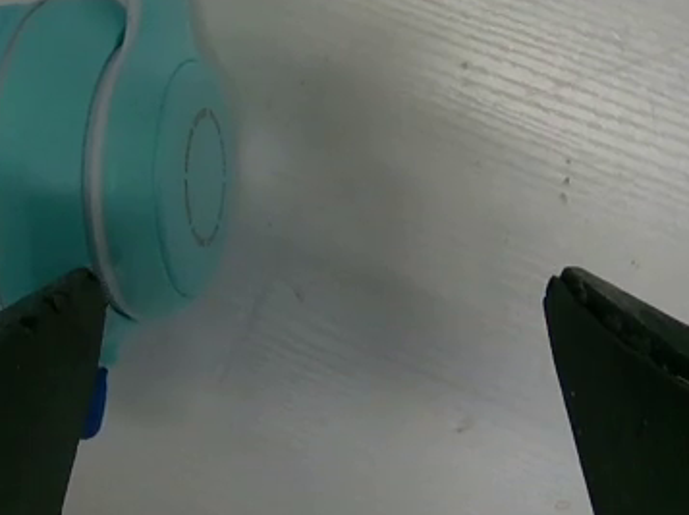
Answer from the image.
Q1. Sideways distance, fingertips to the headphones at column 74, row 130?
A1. Probably 51 millimeters left.

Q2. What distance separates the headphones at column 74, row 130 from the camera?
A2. About 156 millimeters.

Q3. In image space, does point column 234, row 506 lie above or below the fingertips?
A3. Point column 234, row 506 appears below the fingertips in the picture.

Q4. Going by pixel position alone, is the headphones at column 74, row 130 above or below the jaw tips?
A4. In the shot, the headphones at column 74, row 130 is above the jaw tips.

